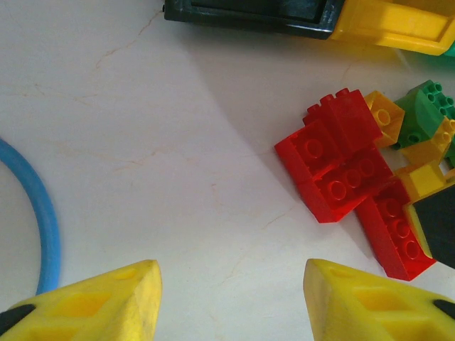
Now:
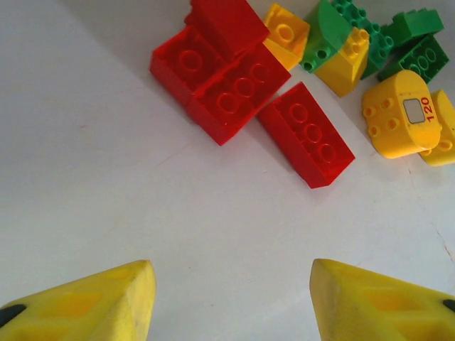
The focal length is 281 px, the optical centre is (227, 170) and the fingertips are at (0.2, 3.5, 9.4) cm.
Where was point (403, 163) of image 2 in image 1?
out of view
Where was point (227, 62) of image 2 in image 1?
[342, 155]
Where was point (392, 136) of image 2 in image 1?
out of view
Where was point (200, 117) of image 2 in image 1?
[310, 197]
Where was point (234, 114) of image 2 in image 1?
[341, 201]
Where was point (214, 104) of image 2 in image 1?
[326, 189]
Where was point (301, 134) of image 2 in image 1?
[391, 227]
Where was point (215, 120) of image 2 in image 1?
[325, 202]
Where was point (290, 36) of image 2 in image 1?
[387, 120]
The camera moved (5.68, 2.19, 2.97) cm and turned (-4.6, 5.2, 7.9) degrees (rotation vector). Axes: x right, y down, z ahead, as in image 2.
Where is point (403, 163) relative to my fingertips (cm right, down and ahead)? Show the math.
Same point in image 1: out of view, so can't triangulate
Depth by eye ~ 23.7 cm
Right of the camera ~ 15.0 cm
Down from the camera ~ -0.5 cm
Offset = (right, down, depth) - fingertips = (15.0, -0.5, 23.7) - (0.2, 3.5, 9.4) = (14.8, -4.0, 14.3) cm
Would the fingertips close on that exact spot? no
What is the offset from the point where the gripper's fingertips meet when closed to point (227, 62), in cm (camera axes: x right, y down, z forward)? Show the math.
Same point in image 1: (342, 155)
Lens distortion: small
With the camera's turn undone = (342, 155) rotated by (4.6, -5.2, -7.9) degrees = (310, 119)
Disparity in x = 310 - 227 = 83 px
Pixels from centre = 310 - 227 = 83 px
Depth = (focal length * move right - pixels from centre * move ahead) / disparity = (281 * 5.68 - 83 * 2.97) / 83 = (1596.08 - 246.51) / 83 = 1349.57 / 83 = 16.3 cm
Right of the camera = (x - centre x) * depth / focal length = (227 - 227) * 16.3 / 281 = 0.0 cm
Down from the camera = (y - centre y) * depth / focal length = (62 - 170) * 16.3 / 281 = -6.3 cm
Offset = (right, down, depth) - fingertips = (0.0, -6.3, 16.3) - (0.2, 3.5, 9.4) = (-0.2, -9.8, 6.9) cm
Would the fingertips close on that exact spot? no
